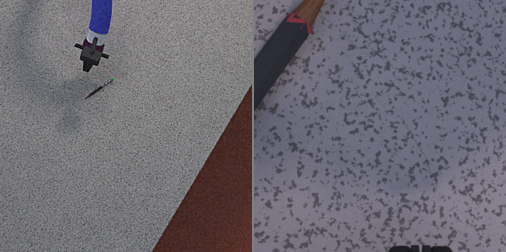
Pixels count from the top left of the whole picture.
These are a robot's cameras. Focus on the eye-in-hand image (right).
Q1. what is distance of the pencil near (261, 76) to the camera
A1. about 115 mm

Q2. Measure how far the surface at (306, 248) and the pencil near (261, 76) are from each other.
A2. about 59 mm

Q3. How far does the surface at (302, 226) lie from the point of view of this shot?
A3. about 121 mm

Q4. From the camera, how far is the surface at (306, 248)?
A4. about 120 mm

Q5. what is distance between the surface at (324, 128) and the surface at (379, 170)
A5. about 24 mm

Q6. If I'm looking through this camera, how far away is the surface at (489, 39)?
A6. about 137 mm

